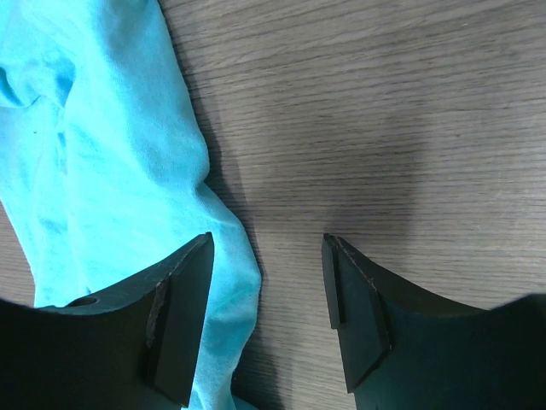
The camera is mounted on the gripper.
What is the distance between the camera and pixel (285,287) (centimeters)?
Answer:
16.9 centimeters
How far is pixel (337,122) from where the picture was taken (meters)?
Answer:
0.137 meters
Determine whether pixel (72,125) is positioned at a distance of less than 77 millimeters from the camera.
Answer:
no
